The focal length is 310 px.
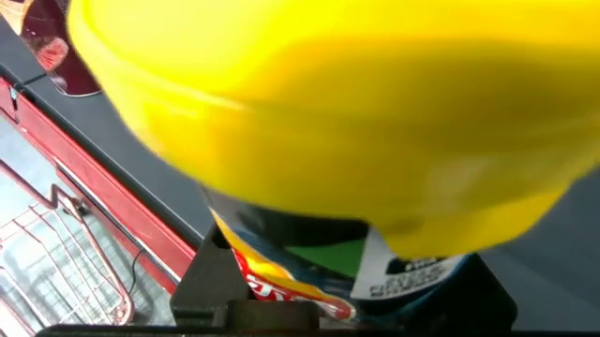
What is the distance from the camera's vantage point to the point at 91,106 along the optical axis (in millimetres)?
321

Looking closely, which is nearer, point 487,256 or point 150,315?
point 487,256

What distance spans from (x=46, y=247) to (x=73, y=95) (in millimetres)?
1166

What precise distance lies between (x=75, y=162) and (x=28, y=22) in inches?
4.92

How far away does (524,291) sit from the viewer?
217 millimetres

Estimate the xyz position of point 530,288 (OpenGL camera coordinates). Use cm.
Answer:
(16.1, -8.2, -21.8)

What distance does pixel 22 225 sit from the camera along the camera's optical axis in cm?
120.7

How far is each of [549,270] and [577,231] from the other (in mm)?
49

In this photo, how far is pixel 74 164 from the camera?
30.0 cm

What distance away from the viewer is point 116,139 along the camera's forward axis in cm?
29.6

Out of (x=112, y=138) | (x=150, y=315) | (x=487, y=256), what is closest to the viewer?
(x=487, y=256)

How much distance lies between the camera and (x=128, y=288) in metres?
1.08

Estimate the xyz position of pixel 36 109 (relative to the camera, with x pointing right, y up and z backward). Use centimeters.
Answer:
(-27.5, 6.6, -31.9)

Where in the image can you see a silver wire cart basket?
[56, 262]

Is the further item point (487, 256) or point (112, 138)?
point (112, 138)

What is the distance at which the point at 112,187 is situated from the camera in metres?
0.27

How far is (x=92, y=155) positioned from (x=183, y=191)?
101 mm

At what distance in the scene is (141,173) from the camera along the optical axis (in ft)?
0.89
